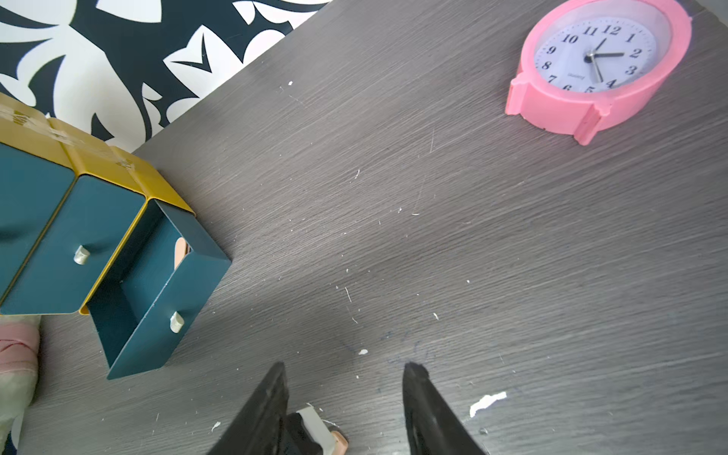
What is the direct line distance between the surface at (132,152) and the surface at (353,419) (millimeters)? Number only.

698

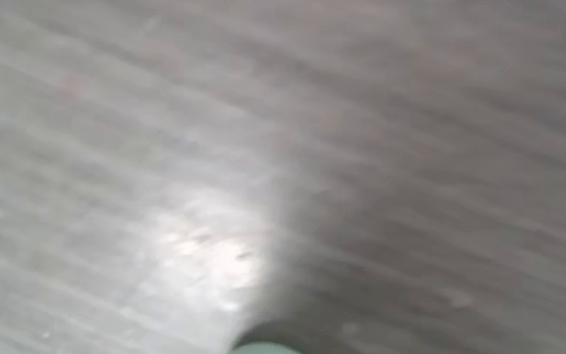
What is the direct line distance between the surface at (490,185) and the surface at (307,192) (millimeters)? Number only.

31

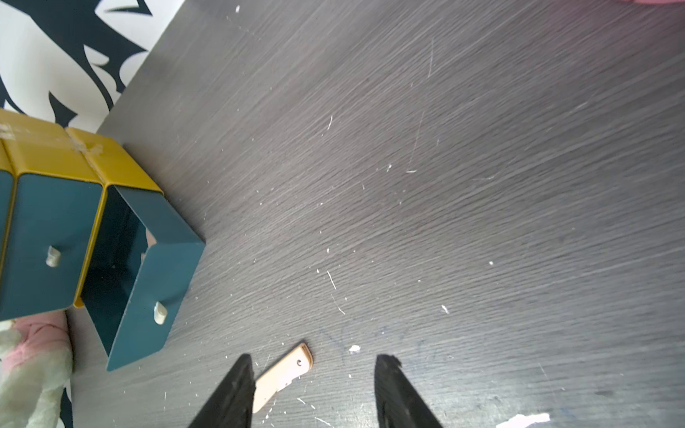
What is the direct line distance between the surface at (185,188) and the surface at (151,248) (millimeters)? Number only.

120

